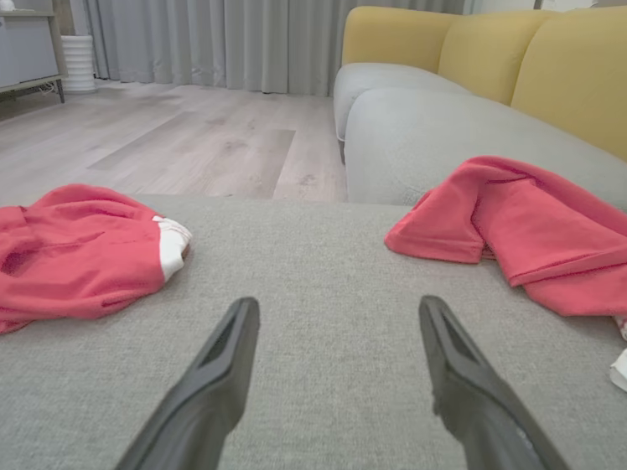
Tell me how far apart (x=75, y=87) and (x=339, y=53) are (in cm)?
204.7

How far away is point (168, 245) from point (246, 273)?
0.055 m

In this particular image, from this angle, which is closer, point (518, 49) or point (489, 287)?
point (489, 287)

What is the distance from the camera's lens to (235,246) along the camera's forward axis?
333mm

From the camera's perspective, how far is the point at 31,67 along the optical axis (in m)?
2.429

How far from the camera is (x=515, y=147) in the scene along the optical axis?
0.771 metres

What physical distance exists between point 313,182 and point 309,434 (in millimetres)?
1512

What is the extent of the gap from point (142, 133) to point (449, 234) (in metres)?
2.146

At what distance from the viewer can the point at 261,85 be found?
3749 millimetres

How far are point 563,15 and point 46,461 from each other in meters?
1.730

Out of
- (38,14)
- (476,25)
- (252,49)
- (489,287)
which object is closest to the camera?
(489,287)

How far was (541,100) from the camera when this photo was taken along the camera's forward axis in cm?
136.5

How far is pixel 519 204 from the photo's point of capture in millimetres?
305

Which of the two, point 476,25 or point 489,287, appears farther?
point 476,25

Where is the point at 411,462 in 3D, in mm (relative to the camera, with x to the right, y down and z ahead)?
(44, 101, 169)

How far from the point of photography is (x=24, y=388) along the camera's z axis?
0.201 metres

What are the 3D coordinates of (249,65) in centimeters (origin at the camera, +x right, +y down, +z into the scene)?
(-54.1, -144.4, 369.5)

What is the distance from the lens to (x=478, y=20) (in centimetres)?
210.3

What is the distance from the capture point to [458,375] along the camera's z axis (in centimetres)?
7.5

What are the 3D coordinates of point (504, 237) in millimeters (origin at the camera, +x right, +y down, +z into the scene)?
(144, 2, 303)

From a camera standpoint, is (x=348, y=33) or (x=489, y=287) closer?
(x=489, y=287)

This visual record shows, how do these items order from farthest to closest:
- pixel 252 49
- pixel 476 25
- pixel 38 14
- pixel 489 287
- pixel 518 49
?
pixel 252 49, pixel 38 14, pixel 476 25, pixel 518 49, pixel 489 287

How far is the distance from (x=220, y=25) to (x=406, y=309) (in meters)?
3.869
